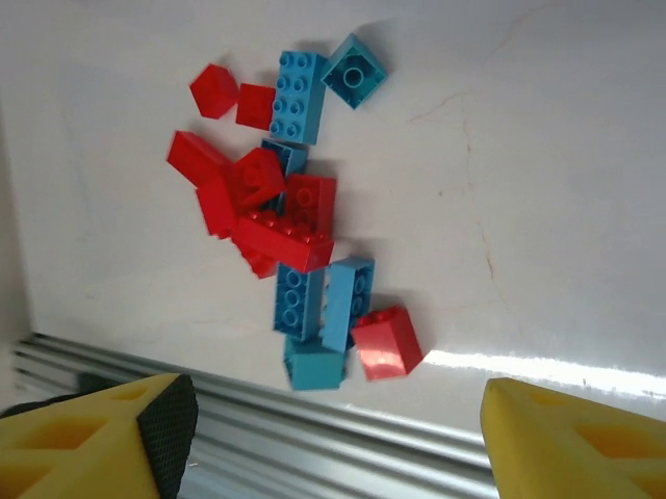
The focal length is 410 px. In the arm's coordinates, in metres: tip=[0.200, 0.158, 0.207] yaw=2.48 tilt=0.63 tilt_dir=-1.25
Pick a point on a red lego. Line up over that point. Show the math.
Red lego: pixel (385, 338)
Going straight down, the gripper lands at: (494, 269)
Offset right in the image ≈ -0.061 m
Offset up in the image ≈ -0.049 m
Image right, in the arm's axes = (cos(yaw), sin(yaw)) = (cos(2.48), sin(2.48)) = (-0.789, 0.614)
Image up, in the arm's axes = (-sin(yaw), cos(yaw)) = (-0.614, -0.789)
Move = offset right · image right + offset up · image up = -0.061 · (-0.789, 0.614) + (-0.049) · (-0.614, -0.789) = (0.078, 0.001) m
Goal = tip + move = (0.200, 0.158) + (0.078, 0.001) = (0.278, 0.159) m
Distance to move = √(0.078² + 0.001²) = 0.078 m
Lined up already (within 0.02 m)? 0.078 ≥ 0.02, so no
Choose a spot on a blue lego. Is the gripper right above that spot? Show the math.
Blue lego: pixel (355, 73)
Going straight down, the gripper lands at: (494, 269)
Offset right in the image ≈ -0.094 m
Offset up in the image ≈ 0.129 m
Image right, in the arm's axes = (cos(yaw), sin(yaw)) = (cos(2.48), sin(2.48)) = (-0.789, 0.614)
Image up, in the arm's axes = (-sin(yaw), cos(yaw)) = (-0.614, -0.789)
Move = offset right · image right + offset up · image up = -0.094 · (-0.789, 0.614) + 0.129 · (-0.614, -0.789) = (-0.005, -0.159) m
Goal = tip + move = (0.200, 0.158) + (-0.005, -0.159) = (0.195, -0.001) m
Distance to move = √((-0.005)² + (-0.159)²) = 0.159 m
Lined up (within 0.02 m)? 0.159 ≥ 0.02, so no
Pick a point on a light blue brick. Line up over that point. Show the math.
Light blue brick: pixel (348, 290)
Going straight down, the gripper lands at: (494, 269)
Offset right in the image ≈ -0.089 m
Offset up in the image ≈ -0.020 m
Image right, in the arm's axes = (cos(yaw), sin(yaw)) = (cos(2.48), sin(2.48)) = (-0.789, 0.614)
Image up, in the arm's axes = (-sin(yaw), cos(yaw)) = (-0.614, -0.789)
Move = offset right · image right + offset up · image up = -0.089 · (-0.789, 0.614) + (-0.020) · (-0.614, -0.789) = (0.083, -0.039) m
Goal = tip + move = (0.200, 0.158) + (0.083, -0.039) = (0.283, 0.119) m
Distance to move = √(0.083² + (-0.039)²) = 0.092 m
Lined up already (within 0.02 m)? 0.092 ≥ 0.02, so no
